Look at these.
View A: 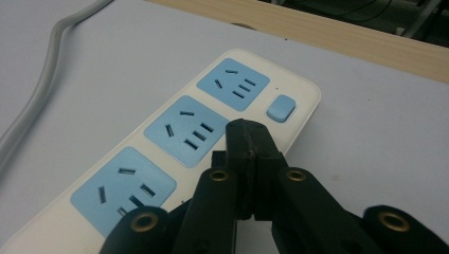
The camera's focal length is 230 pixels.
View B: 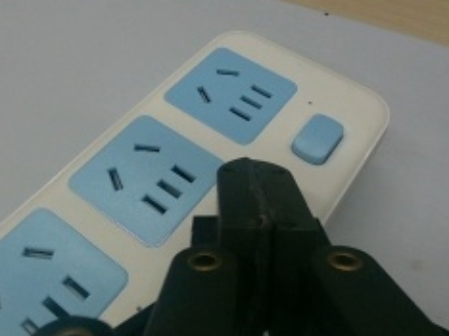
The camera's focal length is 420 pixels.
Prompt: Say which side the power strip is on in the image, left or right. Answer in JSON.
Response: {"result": "left"}

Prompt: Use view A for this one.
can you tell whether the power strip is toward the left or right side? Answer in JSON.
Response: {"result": "left"}

